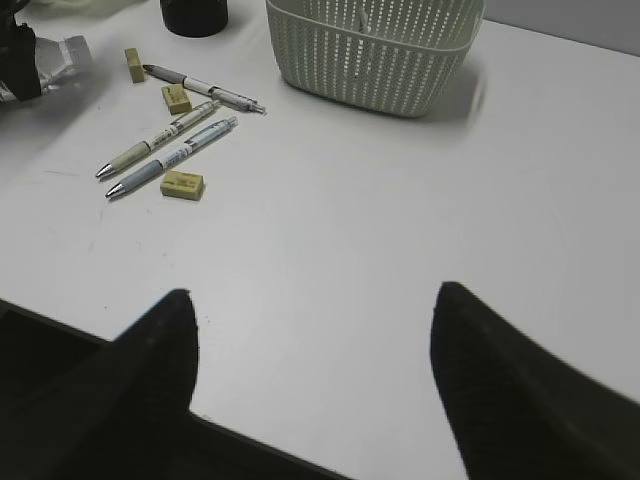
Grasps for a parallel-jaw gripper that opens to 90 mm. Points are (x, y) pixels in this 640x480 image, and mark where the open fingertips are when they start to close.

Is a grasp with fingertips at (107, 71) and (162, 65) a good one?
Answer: Yes

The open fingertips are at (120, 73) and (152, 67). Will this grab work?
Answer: Yes

